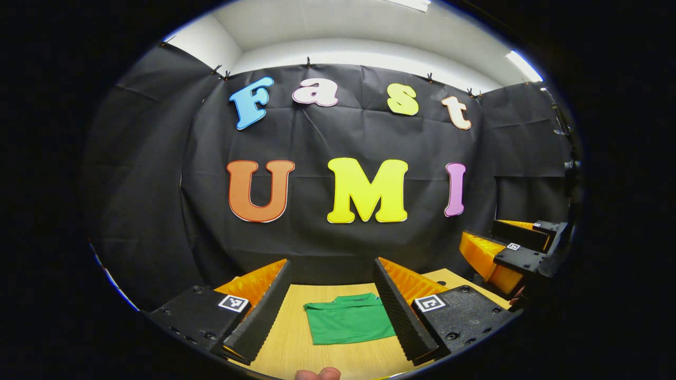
Q: Give the depth of the spot at (368, 136) relative to the camera. (in centimeters)
A: 64.8 centimeters.
Q: The spot at (385, 253): more than 27 centimeters from the lens or not? Yes or no?
A: Yes.
Q: Checking: how far is the spot at (368, 136) from the spot at (224, 197)? (in centimeters)
A: 66.9 centimeters.
Q: From the viewpoint of this shot, is the spot at (394, 160) under 100 centimeters away? Yes or no?
A: Yes.
